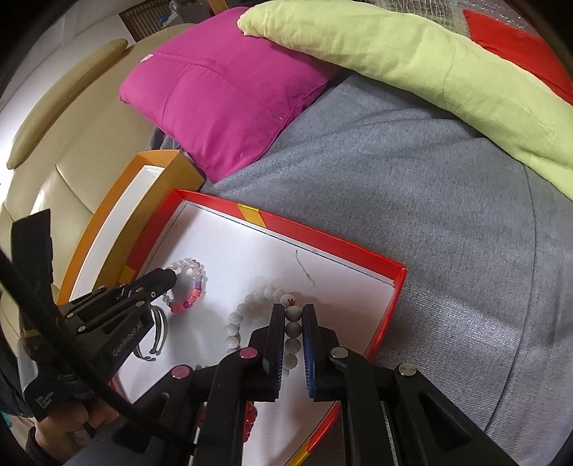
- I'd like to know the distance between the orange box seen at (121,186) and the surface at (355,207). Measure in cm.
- 40.5 cm
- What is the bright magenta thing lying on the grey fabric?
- It is a cushion.
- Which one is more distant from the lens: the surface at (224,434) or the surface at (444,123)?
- the surface at (444,123)
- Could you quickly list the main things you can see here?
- Cushions, grey fabric, an open box, beaded bracelets
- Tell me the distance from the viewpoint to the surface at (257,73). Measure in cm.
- 22.2 cm
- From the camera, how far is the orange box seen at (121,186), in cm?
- 31.2 cm
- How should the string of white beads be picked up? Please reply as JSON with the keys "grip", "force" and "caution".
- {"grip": "pinch a few beads between the fingertips", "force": "gentle", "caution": "lift slowly and avoid pulling hard, so the string does not snap or snag"}
